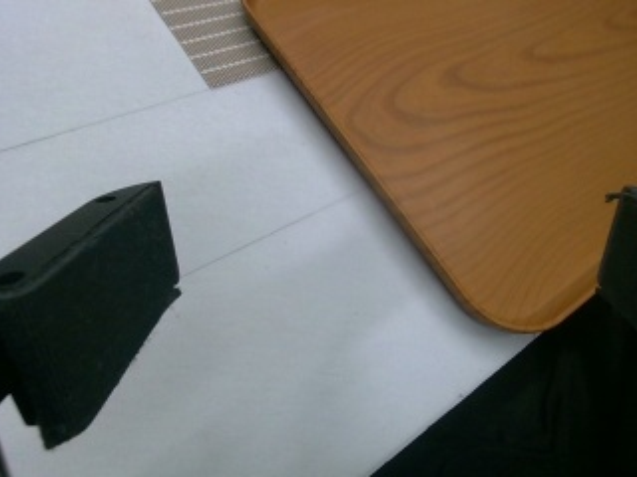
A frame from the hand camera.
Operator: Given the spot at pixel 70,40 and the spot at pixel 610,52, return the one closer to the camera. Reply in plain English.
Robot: Should be the spot at pixel 70,40.
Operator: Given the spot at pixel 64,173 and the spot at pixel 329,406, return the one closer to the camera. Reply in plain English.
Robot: Should be the spot at pixel 329,406.
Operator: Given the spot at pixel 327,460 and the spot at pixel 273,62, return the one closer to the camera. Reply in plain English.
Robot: Should be the spot at pixel 327,460.
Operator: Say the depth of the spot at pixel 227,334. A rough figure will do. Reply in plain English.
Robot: 18 centimeters or so.
